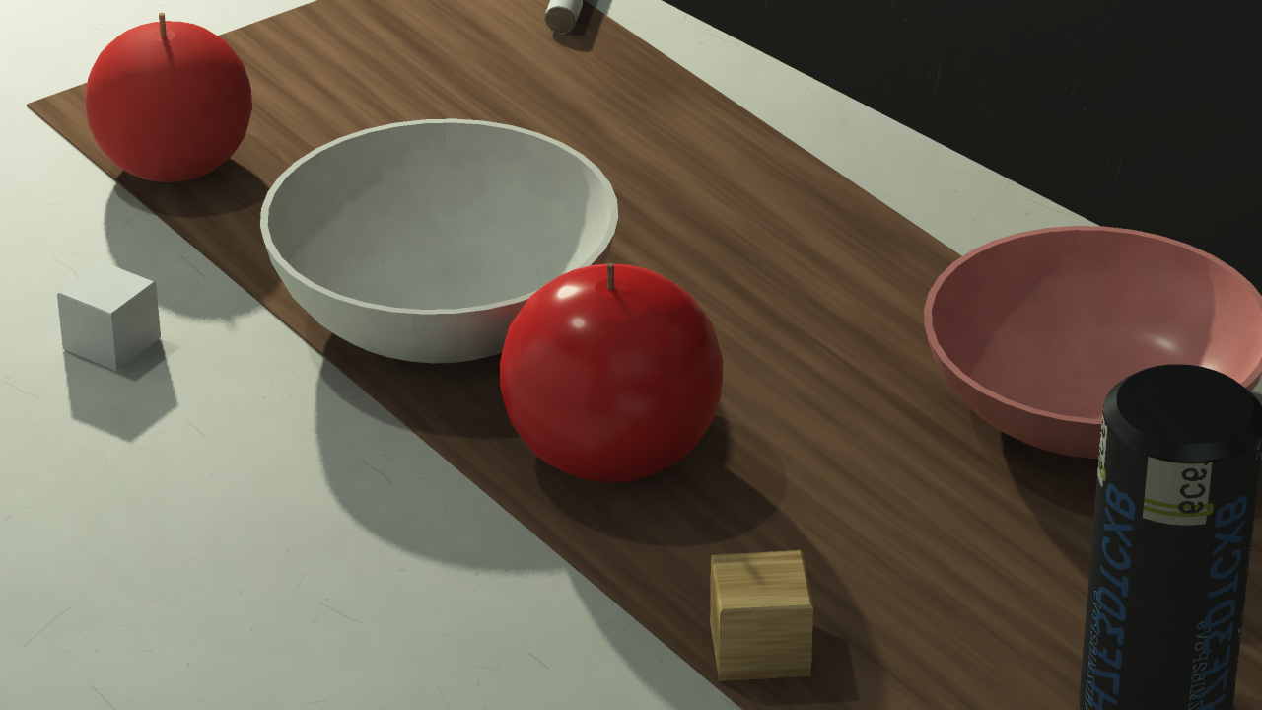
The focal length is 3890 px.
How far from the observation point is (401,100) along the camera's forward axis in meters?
1.695

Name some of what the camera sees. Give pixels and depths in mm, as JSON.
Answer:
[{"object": "block", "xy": [761, 615], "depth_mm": 1355}, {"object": "bowl", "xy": [434, 233], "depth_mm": 1590}]

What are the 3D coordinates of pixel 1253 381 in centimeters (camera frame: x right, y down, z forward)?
(23.3, 1.0, 145.2)

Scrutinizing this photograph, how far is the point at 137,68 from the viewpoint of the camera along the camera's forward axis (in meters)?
1.602

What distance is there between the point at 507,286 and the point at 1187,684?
0.375 meters

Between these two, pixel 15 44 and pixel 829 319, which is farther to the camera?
pixel 15 44

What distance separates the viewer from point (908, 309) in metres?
1.562

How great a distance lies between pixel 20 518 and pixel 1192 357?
1.496ft

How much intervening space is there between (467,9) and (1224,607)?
1.918ft

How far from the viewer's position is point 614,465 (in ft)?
4.708

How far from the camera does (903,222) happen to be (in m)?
1.614

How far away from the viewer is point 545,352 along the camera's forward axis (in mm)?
1426

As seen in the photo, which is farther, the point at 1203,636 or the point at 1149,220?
the point at 1149,220

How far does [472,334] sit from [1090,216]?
0.716m

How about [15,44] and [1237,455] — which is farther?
[15,44]

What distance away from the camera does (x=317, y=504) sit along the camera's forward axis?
1459 millimetres

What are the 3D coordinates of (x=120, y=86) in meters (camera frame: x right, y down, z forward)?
(-0.210, -0.111, 1.602)

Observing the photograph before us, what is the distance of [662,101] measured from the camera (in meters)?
1.694
